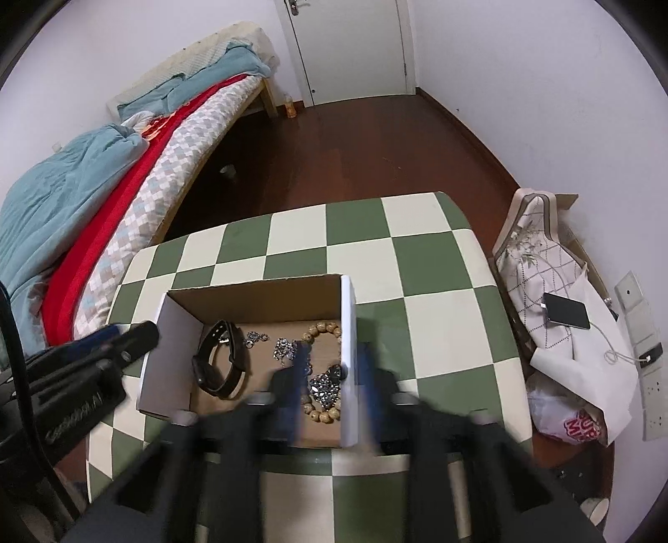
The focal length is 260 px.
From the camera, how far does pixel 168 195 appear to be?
550 millimetres

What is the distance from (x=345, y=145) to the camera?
1.29 m

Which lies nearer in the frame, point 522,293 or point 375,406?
point 375,406

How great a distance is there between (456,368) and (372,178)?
3.394 feet

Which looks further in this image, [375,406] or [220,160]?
[220,160]

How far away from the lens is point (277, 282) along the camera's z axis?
0.656ft

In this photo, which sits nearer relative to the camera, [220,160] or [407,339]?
[407,339]

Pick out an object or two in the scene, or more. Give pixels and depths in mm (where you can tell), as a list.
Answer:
- phone (566, 315)
- open cardboard box (349, 326): 167 mm
- wooden bead bracelet (323, 330)
- black watch band (221, 364)

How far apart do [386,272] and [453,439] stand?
8.60 inches

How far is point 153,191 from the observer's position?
1.716 ft

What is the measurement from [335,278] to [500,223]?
3.110 feet

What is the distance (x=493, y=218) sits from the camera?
33.70 inches

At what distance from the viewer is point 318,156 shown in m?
1.26

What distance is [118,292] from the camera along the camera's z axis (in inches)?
13.59

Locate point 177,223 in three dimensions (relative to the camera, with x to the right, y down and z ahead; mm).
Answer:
(-839, -325, 1187)

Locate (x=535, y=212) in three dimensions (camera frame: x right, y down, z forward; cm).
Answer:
(49.2, -17.2, 46.5)

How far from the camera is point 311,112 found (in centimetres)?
169.5

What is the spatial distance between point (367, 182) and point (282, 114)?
134.3 cm
